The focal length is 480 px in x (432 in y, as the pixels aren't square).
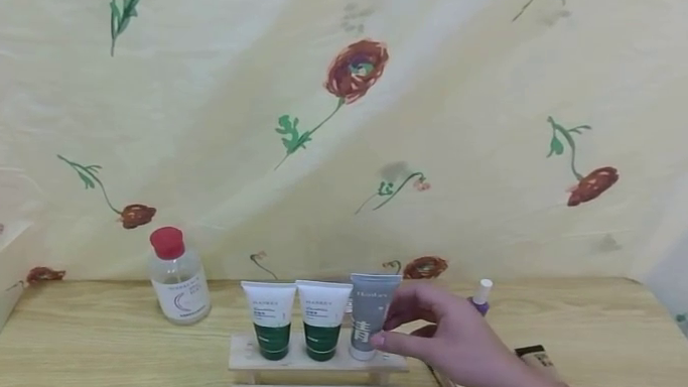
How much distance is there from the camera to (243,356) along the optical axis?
0.52 meters

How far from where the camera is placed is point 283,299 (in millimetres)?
458

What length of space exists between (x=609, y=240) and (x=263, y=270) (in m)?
0.50

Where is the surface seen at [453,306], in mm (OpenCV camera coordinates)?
(103, 120, 466)

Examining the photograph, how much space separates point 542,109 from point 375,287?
1.042 ft

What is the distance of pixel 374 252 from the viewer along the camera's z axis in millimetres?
757

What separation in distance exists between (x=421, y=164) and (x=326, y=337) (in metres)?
0.28

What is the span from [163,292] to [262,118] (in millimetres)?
303

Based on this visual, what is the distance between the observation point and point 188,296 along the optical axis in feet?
2.12

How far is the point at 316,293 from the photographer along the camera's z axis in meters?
0.46

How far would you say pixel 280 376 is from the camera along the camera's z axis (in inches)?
23.88

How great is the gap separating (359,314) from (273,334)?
0.09m

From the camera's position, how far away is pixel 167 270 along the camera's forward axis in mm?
636

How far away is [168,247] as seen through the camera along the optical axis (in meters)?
0.61

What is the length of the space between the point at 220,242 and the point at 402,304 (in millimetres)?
324

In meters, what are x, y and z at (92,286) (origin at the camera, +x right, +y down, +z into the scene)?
(-0.433, 0.174, 0.753)

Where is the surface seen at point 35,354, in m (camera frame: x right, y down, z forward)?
(-0.451, 0.259, 0.612)

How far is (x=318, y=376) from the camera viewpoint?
599mm
